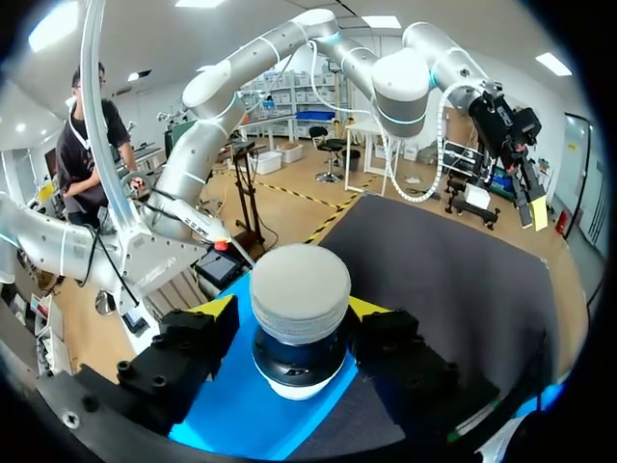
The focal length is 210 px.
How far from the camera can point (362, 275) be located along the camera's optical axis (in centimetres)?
32.7

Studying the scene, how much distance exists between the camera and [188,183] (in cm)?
42.3

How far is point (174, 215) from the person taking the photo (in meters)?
0.40

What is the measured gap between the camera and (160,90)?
3.86m

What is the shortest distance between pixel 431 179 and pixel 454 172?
2.156 feet

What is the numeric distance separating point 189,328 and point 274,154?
9.687 ft

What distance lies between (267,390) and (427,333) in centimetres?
23.0

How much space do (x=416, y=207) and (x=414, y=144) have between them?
3.61 m

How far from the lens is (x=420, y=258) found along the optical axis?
1.126 ft

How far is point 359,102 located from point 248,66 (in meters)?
3.88

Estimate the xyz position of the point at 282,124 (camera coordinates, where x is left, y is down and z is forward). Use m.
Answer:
(0.307, -2.178, 4.029)

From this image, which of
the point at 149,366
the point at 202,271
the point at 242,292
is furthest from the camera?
the point at 202,271

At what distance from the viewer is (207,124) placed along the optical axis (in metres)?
0.43

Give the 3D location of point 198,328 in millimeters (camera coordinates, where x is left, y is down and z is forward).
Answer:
(39, 41, 66)

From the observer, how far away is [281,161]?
3048 millimetres

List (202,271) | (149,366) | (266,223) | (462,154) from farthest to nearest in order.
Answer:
(462,154) > (266,223) > (202,271) > (149,366)

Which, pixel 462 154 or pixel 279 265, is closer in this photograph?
pixel 279 265

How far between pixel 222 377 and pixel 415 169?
11.549 feet

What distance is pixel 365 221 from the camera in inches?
17.74

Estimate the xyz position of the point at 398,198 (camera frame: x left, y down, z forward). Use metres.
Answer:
(-1.133, -0.307, 2.071)

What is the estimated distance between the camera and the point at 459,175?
2.48 meters

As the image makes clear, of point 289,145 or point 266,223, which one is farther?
point 289,145

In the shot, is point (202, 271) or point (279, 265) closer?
point (279, 265)
